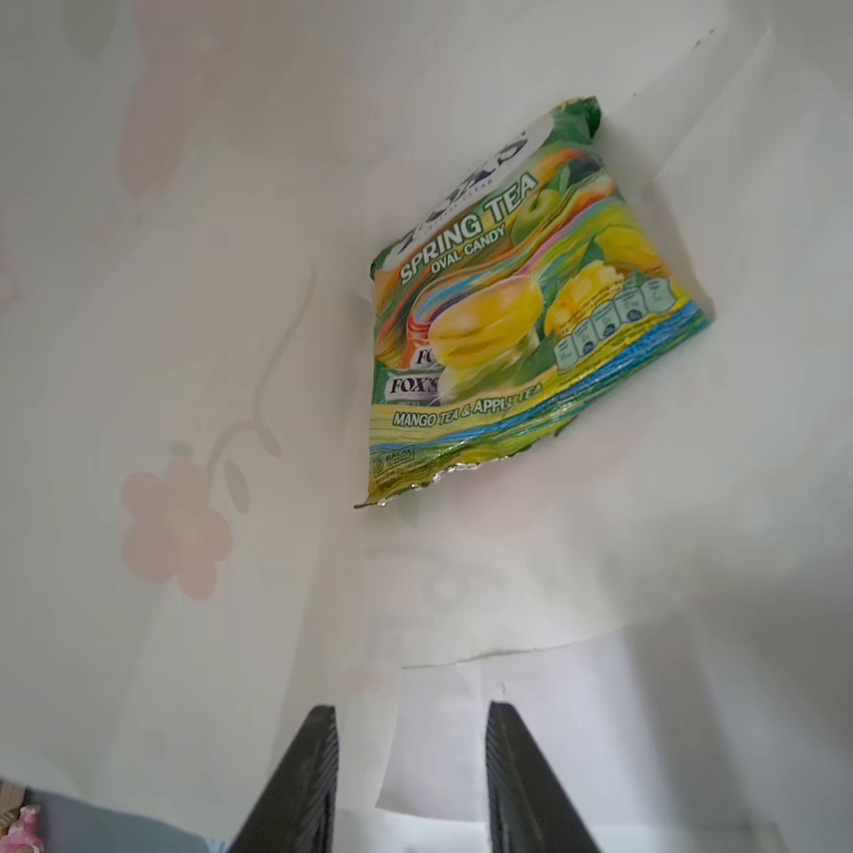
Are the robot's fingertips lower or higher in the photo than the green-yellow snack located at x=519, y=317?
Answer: lower
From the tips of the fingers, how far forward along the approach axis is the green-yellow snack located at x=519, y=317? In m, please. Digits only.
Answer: 0.14
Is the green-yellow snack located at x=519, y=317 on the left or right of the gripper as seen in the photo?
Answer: right
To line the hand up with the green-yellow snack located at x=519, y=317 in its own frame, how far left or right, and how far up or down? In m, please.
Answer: 0.05 right / 0.05 up
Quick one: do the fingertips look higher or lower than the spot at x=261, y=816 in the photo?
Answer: higher
